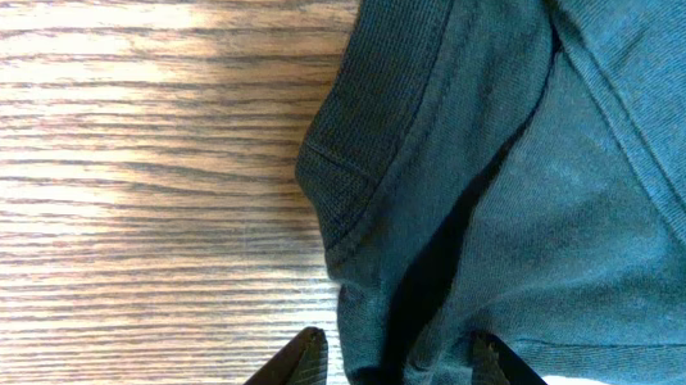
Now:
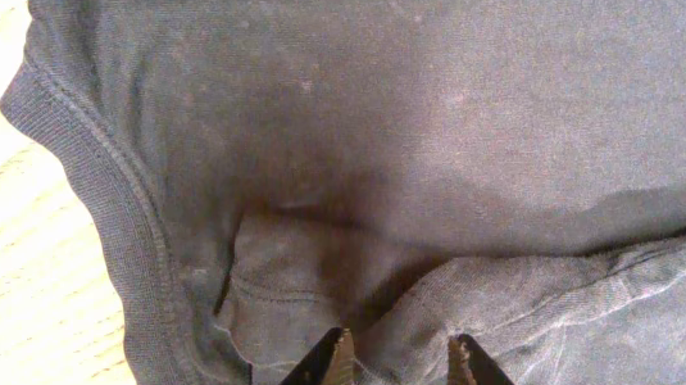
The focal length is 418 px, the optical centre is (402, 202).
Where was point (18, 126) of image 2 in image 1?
out of view
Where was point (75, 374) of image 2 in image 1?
out of view
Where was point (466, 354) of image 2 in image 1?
on the gripper
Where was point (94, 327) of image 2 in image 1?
out of view
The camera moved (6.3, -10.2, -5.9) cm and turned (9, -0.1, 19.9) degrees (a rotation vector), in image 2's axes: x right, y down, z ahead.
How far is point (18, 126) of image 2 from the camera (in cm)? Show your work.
Same point in image 1: out of view, so can't triangulate
Depth by eye ≈ 12.9 cm
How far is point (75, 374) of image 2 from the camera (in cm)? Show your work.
Same point in image 1: out of view, so can't triangulate
Depth by eye ≈ 14.6 cm
